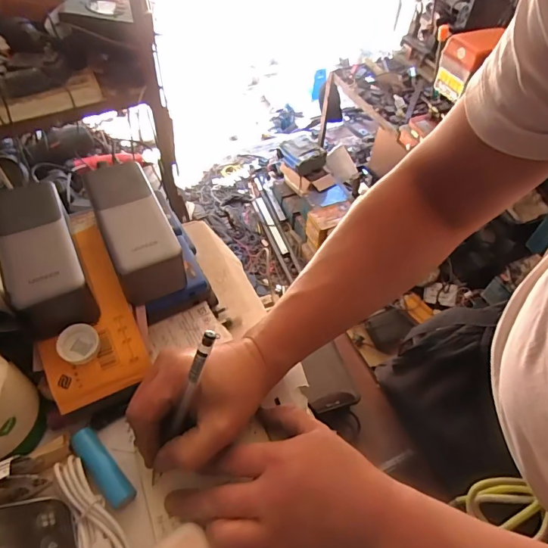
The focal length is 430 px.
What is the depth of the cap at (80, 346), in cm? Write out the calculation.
Opposite edges: (55, 344), (100, 344)
Physical size ≈ 3.5 cm
Size in the image = 100 − 55 = 45 px
Depth = focal length × physical size ÷ size in the image = 430 × 3.5 ÷ 45 = 33.4 cm
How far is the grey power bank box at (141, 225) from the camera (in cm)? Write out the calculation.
Opposite edges: (109, 164), (161, 297)
Physical size ≈ 13.0 cm
Size in the image = √((161 − 109)² + (297 − 164)²) = 143 px
Depth = focal length × physical size ÷ size in the image = 430 × 13.0 ÷ 143 = 39.1 cm
